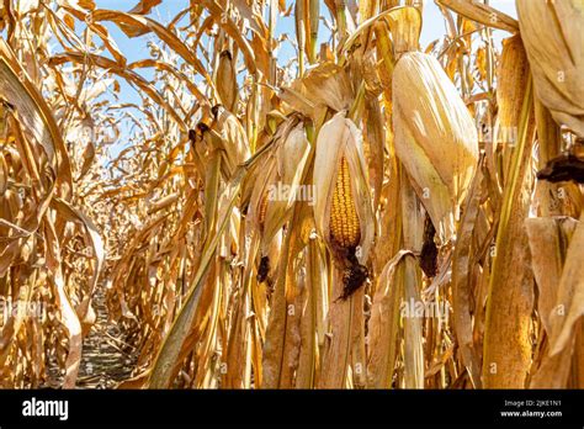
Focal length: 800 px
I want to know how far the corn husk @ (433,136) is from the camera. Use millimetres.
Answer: 1061 millimeters
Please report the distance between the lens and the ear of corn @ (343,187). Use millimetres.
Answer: 1183 millimeters
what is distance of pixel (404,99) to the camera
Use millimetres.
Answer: 1099 millimeters
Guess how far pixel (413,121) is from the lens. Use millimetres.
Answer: 1081 millimeters
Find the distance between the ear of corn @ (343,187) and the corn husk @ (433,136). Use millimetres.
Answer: 177 millimeters
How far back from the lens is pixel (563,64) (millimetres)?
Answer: 959 millimeters
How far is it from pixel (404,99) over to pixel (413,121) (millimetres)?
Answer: 38 millimeters
